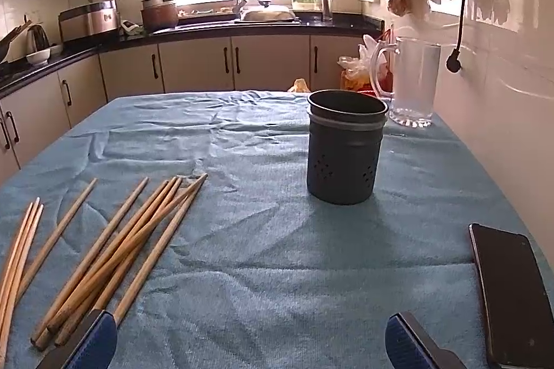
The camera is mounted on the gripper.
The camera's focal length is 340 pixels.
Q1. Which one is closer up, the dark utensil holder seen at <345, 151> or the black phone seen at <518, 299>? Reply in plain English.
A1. Going with the black phone.

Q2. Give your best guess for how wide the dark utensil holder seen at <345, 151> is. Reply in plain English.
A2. roughly 72 millimeters

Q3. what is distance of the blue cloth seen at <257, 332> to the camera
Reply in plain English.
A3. It's about 220 millimeters away.

